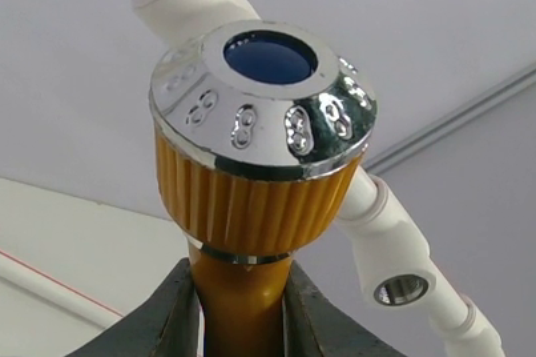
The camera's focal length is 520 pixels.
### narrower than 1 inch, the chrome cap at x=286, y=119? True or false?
False

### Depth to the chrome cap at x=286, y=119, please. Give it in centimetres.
It's about 8.8 centimetres away.

